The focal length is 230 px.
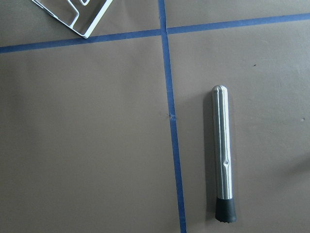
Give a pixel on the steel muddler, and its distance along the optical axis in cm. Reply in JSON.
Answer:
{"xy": [224, 161], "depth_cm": 34.3}

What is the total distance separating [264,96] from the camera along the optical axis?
14.02 inches

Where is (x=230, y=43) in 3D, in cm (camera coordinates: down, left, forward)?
(-11.7, -11.7, 35.3)

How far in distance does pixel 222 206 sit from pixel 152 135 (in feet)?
0.500

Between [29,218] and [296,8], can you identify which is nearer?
[296,8]

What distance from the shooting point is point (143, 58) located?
1.169 ft

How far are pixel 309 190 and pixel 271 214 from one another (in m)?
0.072

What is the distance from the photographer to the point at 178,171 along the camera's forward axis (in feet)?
1.195

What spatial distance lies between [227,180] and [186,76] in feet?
0.566

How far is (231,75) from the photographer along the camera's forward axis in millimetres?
355

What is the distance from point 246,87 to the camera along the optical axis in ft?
1.167

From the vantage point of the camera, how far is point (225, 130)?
343mm

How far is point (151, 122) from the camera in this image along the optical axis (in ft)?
1.185

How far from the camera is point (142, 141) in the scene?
36.3 centimetres

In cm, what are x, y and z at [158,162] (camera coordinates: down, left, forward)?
(7.3, -0.5, 36.4)

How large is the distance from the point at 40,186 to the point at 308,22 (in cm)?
50.2
